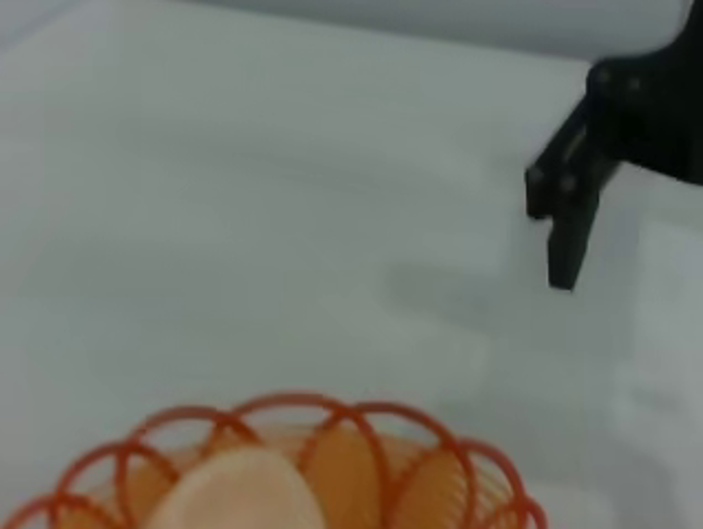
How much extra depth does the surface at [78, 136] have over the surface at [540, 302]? 11.1 centimeters
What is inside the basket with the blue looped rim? The basket's looped rim is red-orange, not blue, and there is a pale, rounded object in it.
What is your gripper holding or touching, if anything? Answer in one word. Nothing
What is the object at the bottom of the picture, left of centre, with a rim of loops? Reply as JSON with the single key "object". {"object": "basket"}
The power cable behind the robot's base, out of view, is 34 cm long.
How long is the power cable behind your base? The power cable behind my base is 34 cm long.
